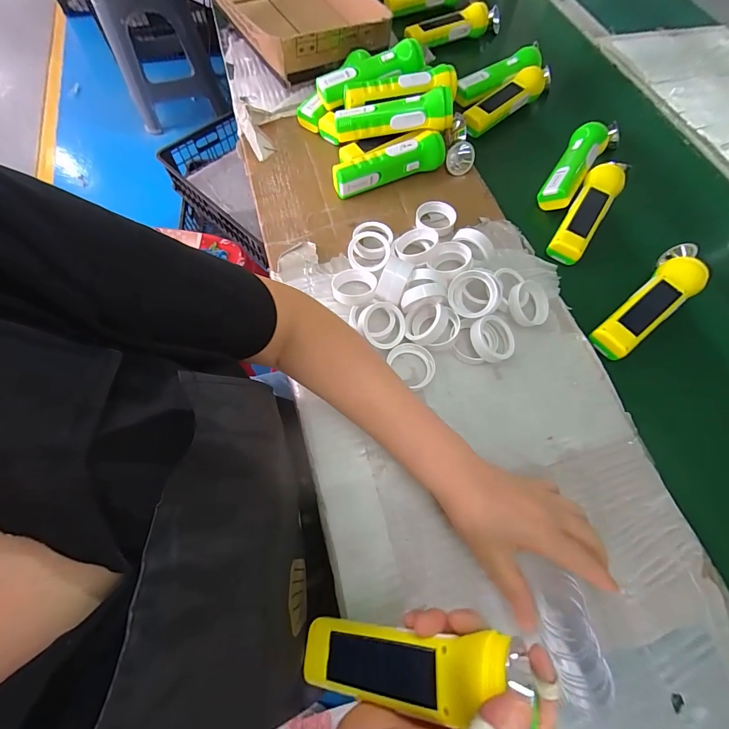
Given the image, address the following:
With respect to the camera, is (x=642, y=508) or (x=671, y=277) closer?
(x=642, y=508)

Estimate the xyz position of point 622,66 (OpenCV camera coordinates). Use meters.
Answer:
(0.423, -0.488, 0.566)

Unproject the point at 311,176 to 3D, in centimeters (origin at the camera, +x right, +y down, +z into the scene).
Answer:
(-7.6, -27.4, 51.1)

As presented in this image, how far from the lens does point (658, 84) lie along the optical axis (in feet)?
1.787

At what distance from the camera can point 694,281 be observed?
39.6cm

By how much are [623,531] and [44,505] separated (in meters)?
0.419

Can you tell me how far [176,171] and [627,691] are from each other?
4.658 feet

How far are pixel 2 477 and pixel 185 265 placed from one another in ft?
0.484

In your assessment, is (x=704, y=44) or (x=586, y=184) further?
(x=704, y=44)

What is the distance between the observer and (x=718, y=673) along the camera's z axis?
296 mm

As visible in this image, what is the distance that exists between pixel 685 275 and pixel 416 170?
0.352 m

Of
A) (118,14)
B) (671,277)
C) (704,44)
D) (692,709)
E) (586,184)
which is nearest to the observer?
(692,709)

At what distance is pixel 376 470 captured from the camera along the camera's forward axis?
364 mm

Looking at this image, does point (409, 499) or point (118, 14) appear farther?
point (118, 14)

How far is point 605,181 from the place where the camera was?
17.99 inches

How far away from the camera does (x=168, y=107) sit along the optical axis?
1306 millimetres

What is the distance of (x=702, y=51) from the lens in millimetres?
565

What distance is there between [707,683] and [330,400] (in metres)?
0.375

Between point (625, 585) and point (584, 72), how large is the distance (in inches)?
29.78

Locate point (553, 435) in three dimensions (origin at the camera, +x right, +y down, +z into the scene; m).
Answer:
(0.194, 0.073, 0.371)

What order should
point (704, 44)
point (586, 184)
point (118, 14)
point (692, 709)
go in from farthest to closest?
point (118, 14)
point (704, 44)
point (586, 184)
point (692, 709)

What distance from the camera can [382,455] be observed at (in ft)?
1.208

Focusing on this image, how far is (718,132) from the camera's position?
507 millimetres
